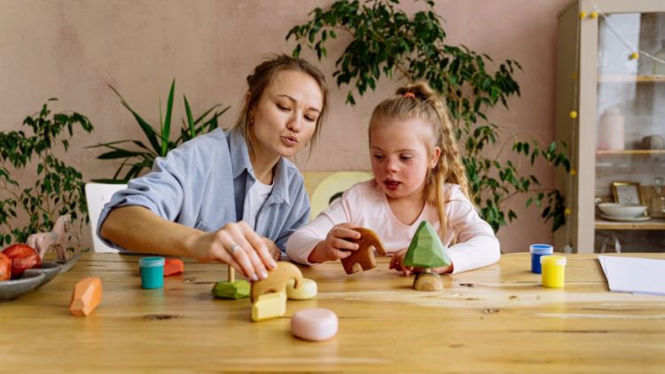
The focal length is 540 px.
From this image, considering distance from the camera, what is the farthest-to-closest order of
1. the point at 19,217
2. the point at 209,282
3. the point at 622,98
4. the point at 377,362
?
1. the point at 19,217
2. the point at 622,98
3. the point at 209,282
4. the point at 377,362

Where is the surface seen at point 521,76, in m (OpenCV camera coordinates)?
(1.18, -0.69, 3.38)

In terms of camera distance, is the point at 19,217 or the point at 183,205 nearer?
the point at 183,205

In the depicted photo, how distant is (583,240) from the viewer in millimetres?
2992

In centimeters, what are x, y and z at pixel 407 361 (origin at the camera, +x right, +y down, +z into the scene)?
(11, 26, 80)

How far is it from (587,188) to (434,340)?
2.43m

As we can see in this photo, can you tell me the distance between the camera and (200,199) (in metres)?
1.75

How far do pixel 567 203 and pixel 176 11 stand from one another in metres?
2.66

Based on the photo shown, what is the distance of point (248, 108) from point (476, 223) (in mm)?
860

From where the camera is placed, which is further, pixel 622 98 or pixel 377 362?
pixel 622 98

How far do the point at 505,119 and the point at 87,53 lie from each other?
8.87 feet

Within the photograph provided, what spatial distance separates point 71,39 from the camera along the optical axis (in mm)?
3506

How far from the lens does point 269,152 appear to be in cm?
185

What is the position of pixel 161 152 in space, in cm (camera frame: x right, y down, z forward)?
(-99, -20, 317)

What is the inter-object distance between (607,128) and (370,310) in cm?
249

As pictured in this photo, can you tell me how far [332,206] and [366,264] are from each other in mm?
467

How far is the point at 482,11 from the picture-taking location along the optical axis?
11.1ft

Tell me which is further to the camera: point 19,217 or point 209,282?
point 19,217

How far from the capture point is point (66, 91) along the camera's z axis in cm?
353

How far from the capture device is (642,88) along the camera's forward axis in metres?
3.04

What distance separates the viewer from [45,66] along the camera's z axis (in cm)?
353

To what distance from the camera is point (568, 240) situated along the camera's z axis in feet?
10.2

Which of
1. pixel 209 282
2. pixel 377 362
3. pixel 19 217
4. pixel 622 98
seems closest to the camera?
pixel 377 362
